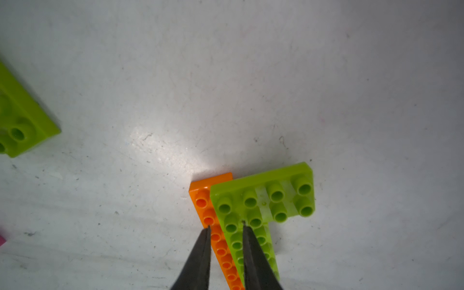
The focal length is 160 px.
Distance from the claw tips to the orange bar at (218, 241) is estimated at 31 mm.
